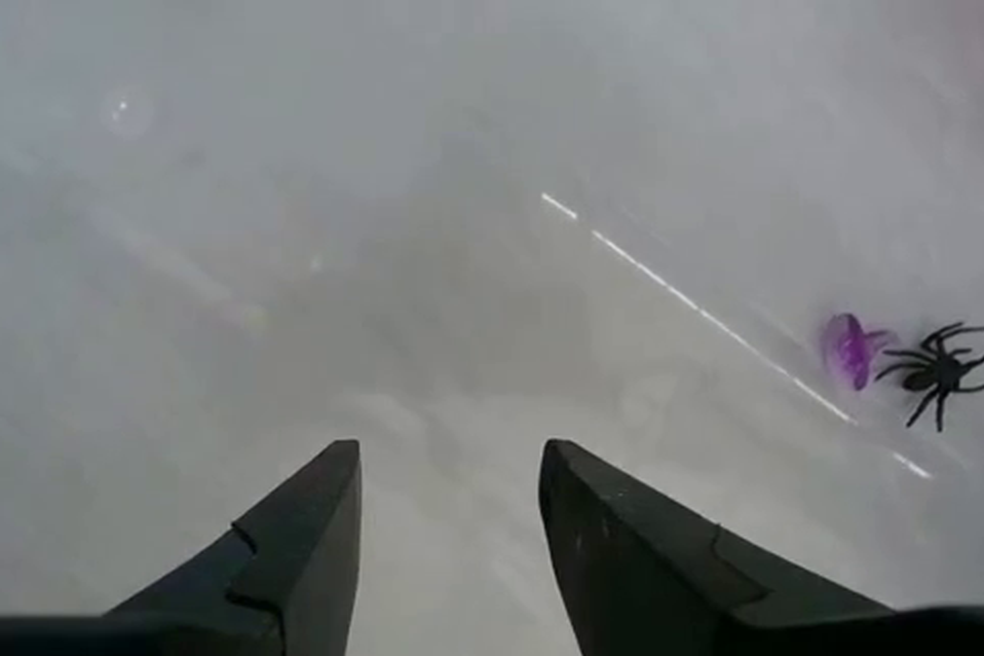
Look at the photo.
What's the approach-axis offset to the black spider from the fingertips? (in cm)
9.8

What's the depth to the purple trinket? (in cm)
20.6

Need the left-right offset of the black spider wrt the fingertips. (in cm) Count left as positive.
-15.6

